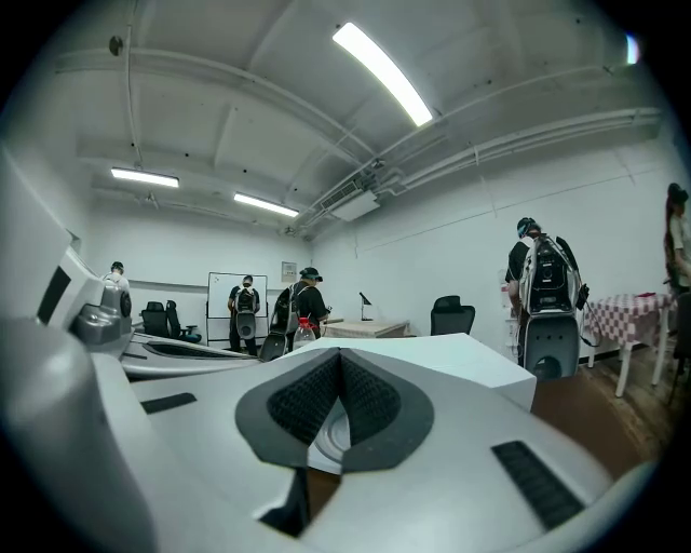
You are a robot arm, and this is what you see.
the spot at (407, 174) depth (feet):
7.7
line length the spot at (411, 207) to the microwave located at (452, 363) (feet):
9.2
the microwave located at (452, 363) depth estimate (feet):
0.7
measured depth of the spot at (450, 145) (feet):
6.0
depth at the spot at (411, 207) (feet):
8.4
